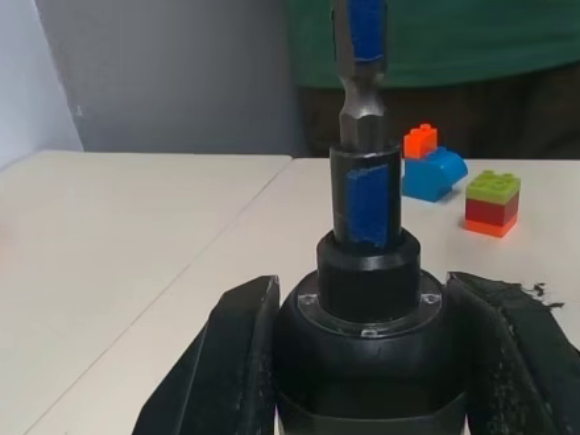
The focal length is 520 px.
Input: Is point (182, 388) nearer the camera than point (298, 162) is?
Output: Yes.
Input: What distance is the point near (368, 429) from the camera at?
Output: Roughly 7.5 cm from the viewpoint.
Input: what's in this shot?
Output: A wrist camera view of a black tool with a metal bit and blue markings between dark gripper fingers, with a few colorful toy bricks on a pale table behind it.
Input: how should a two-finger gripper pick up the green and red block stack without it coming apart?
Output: grip its sides gently, lift straight up
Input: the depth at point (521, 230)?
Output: Estimated at 38.5 cm.
